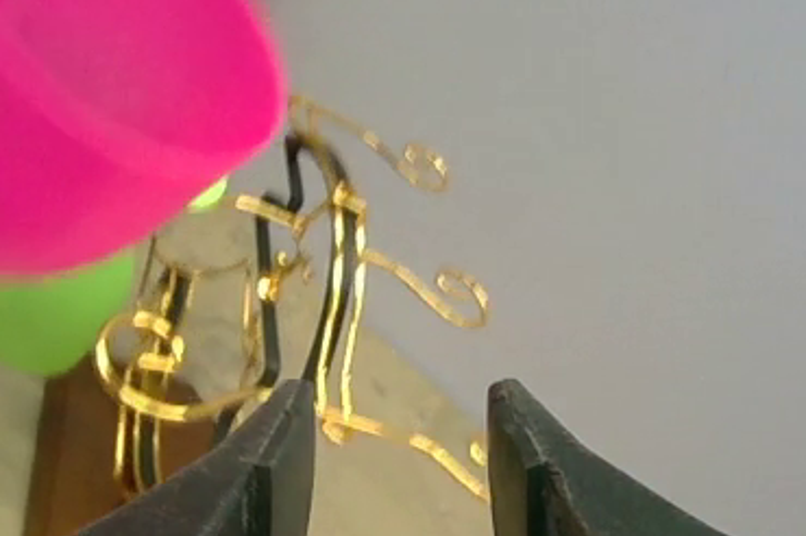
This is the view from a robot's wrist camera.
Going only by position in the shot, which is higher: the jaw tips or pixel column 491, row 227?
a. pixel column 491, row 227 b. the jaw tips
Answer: a. pixel column 491, row 227
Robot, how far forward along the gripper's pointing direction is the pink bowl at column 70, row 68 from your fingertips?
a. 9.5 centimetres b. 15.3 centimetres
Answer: a. 9.5 centimetres
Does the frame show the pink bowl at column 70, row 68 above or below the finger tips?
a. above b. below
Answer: a. above
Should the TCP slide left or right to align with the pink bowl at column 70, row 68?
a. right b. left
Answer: b. left
